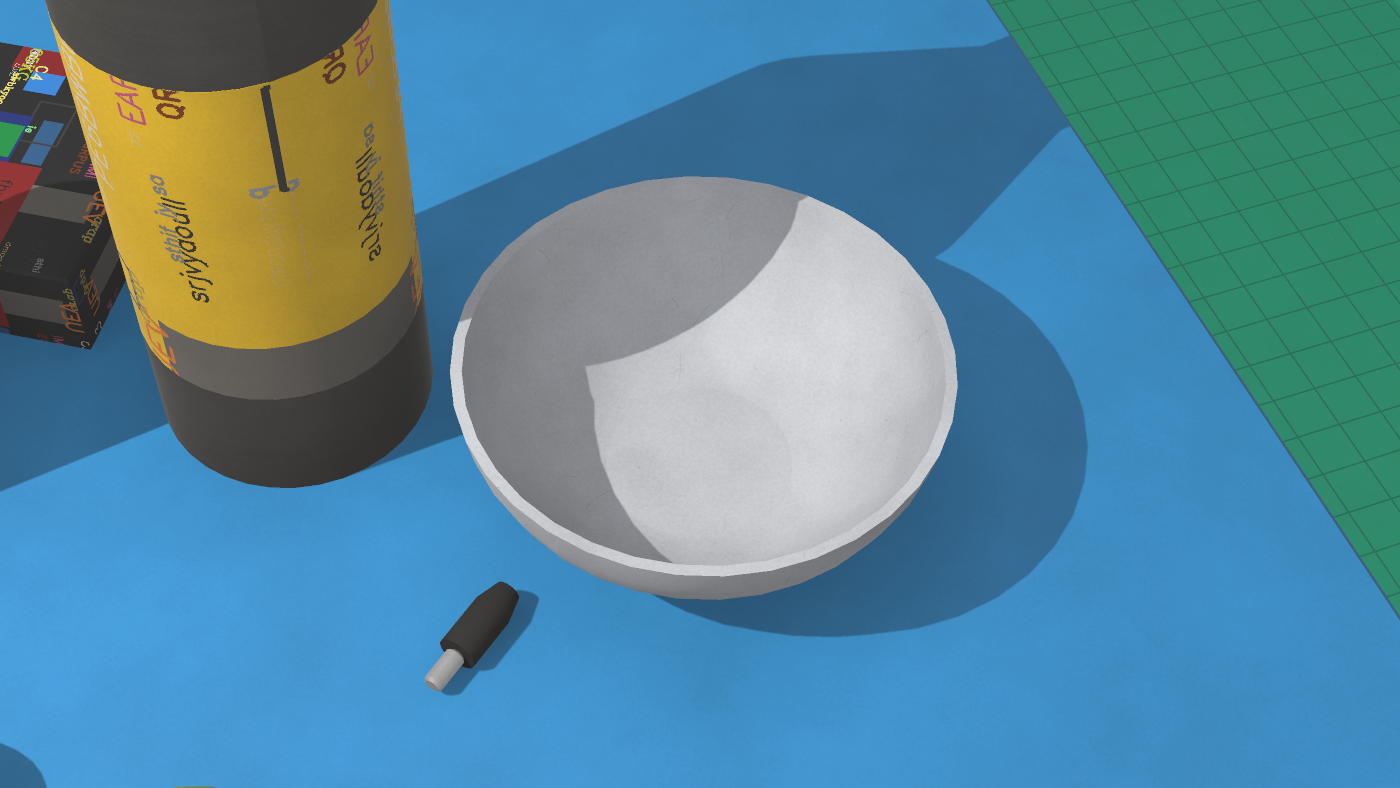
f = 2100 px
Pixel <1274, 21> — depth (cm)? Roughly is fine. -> 198 cm
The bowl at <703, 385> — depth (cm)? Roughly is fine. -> 59 cm
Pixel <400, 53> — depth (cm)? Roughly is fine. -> 68 cm
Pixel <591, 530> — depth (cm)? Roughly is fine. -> 56 cm
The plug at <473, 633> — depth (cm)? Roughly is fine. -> 53 cm
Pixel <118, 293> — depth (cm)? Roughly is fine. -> 61 cm
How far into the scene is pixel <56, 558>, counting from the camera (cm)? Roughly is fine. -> 56 cm
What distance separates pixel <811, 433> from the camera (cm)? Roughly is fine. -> 58 cm
